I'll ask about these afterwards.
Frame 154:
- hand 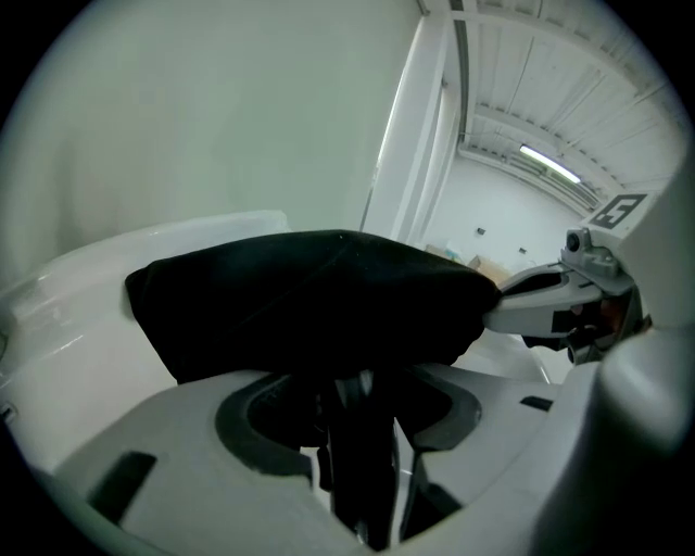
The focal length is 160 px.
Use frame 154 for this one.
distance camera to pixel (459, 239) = 3.09 m
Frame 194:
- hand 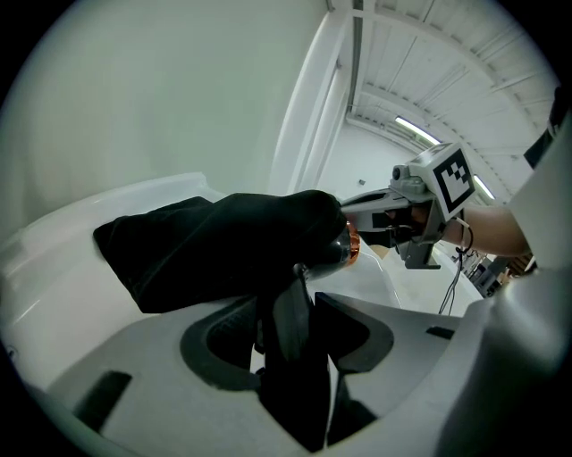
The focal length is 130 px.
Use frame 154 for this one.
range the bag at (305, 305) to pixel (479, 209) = 4.06 m
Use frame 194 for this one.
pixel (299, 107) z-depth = 0.80 m
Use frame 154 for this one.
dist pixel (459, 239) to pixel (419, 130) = 3.13 m
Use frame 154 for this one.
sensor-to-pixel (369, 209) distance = 1.00 m
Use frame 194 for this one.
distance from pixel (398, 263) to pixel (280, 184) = 2.53 m
